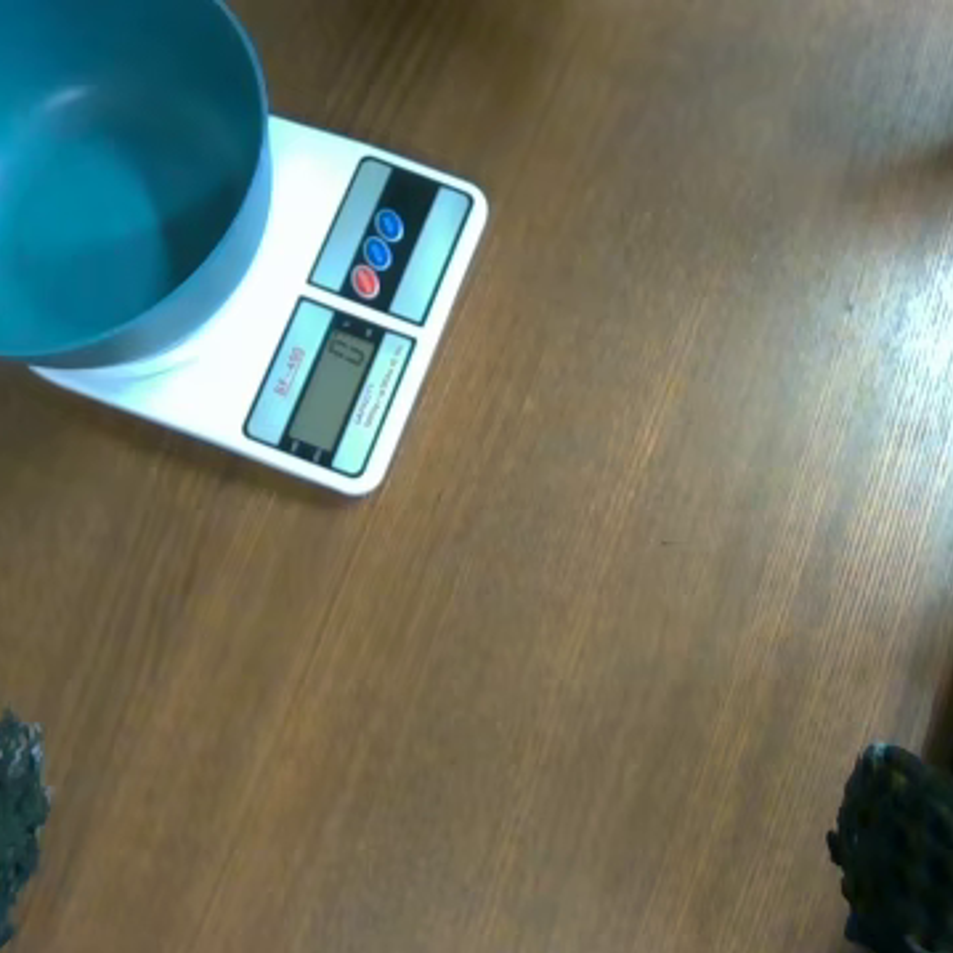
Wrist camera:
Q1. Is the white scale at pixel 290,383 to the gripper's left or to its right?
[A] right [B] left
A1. B

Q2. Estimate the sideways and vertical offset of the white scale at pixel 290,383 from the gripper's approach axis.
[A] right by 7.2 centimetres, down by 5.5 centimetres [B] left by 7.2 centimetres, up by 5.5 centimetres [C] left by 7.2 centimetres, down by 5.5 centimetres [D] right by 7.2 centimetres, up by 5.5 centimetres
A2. C

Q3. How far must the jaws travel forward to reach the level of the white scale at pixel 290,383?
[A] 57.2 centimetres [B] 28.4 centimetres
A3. B

